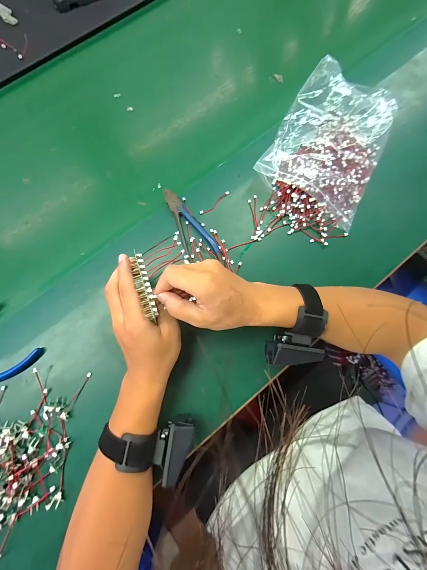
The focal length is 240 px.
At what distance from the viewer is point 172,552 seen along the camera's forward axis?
365 millimetres

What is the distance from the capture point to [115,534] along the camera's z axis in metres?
0.241

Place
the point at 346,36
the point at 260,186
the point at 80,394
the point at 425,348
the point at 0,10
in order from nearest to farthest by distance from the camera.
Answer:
the point at 425,348
the point at 80,394
the point at 260,186
the point at 0,10
the point at 346,36

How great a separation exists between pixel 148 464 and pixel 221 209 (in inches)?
13.44

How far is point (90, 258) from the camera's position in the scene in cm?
36.9

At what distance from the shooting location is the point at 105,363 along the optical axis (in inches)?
13.00

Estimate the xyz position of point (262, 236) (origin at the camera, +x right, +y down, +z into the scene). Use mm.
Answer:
(74, -72, 364)

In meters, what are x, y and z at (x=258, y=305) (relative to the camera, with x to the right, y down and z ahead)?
(0.050, 0.023, 0.266)

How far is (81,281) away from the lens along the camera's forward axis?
35.7 cm

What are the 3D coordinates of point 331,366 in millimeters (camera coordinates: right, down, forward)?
(253, 176, 523)

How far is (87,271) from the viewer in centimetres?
36.3

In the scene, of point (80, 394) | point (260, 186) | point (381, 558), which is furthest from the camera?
point (260, 186)

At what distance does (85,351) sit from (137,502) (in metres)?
0.183

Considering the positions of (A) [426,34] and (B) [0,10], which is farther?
(A) [426,34]

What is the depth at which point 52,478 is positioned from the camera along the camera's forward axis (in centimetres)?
29.7

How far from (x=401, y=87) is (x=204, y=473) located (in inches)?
30.92

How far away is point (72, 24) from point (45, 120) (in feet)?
0.938

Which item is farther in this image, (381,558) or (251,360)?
(251,360)

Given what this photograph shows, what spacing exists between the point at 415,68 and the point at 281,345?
0.554 m

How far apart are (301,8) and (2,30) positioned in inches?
33.66

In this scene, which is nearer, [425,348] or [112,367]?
[425,348]

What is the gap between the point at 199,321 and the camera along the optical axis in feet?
0.840

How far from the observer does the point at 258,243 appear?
364 mm
